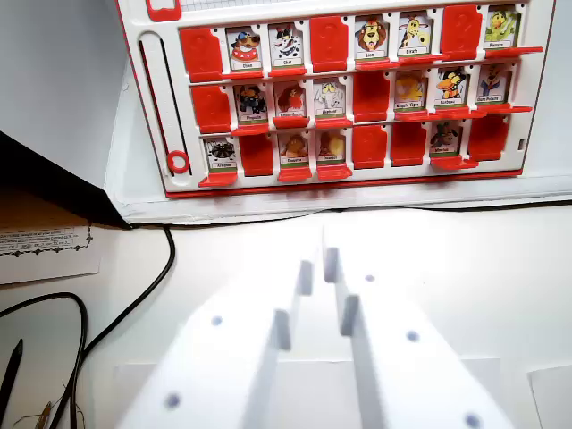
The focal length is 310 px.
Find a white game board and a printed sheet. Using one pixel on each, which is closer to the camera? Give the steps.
White game board: at (143, 107), depth ≈ 25.3 cm
Printed sheet: at (45, 250), depth ≈ 28.7 cm
Depths: 25.3 < 28.7
Closer to the camera: white game board
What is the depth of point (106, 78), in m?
0.315
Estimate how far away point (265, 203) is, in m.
0.284
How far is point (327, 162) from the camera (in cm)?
27.5
